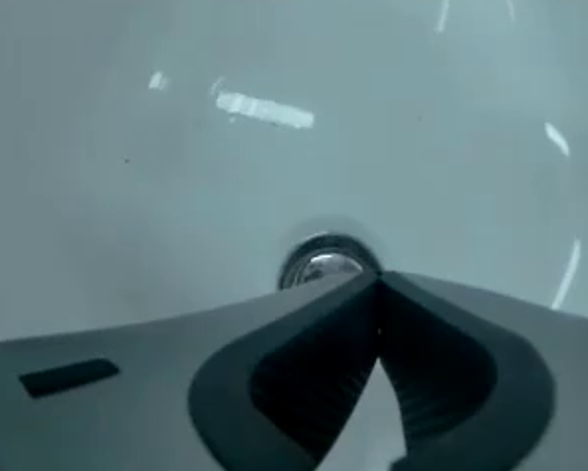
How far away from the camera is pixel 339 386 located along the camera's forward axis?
0.103 metres

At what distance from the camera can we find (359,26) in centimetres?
20.7

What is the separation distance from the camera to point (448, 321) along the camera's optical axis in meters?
0.072

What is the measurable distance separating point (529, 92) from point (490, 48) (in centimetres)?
5.6

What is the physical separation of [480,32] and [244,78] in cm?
21.7

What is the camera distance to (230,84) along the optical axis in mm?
243

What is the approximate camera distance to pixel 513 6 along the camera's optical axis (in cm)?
16.4

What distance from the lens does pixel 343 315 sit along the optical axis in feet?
0.306

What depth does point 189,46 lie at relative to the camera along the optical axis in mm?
240

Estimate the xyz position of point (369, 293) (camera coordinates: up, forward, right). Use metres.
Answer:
(-0.020, 0.102, 0.024)

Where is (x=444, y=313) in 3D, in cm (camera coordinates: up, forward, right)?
(-2.3, 7.6, 3.8)

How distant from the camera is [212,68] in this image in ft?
0.793

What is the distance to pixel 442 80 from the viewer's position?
205 millimetres

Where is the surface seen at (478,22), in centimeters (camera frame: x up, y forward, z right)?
(17.7, 17.9, 15.6)
